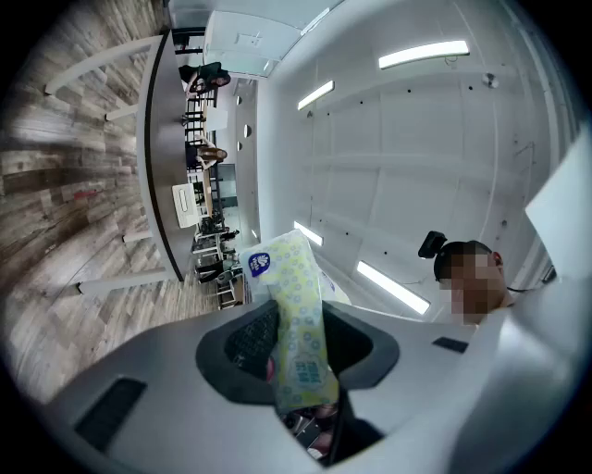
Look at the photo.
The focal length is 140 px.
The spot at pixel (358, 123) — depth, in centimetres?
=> 239.9 centimetres
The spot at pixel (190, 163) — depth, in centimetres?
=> 217.3 centimetres
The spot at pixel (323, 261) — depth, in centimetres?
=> 419.9 centimetres
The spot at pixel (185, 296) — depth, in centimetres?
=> 210.6 centimetres
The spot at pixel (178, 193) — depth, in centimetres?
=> 63.5 centimetres
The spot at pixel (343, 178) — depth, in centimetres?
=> 318.4 centimetres
